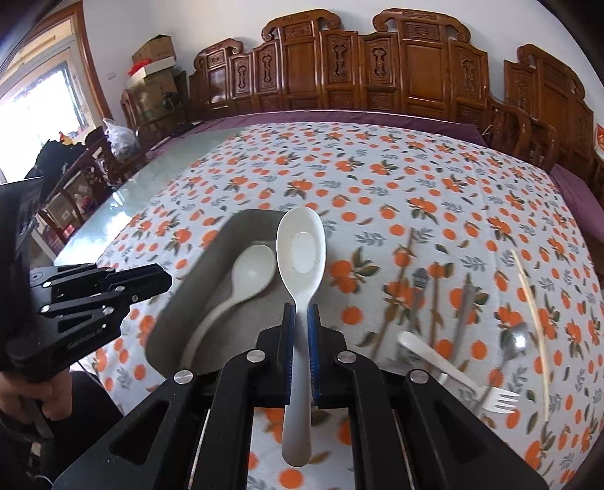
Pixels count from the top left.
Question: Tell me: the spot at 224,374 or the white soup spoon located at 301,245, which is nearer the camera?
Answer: The nearer one is the spot at 224,374.

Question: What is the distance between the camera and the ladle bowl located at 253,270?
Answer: Looks like 10 inches.

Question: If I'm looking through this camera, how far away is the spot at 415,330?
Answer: About 8 inches.

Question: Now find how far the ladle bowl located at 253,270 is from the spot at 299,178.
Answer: Close to 9 inches.

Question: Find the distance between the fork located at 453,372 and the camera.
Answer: Somewhere near 6 inches.

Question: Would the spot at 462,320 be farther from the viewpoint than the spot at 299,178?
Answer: no

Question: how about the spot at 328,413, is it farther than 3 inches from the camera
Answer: yes

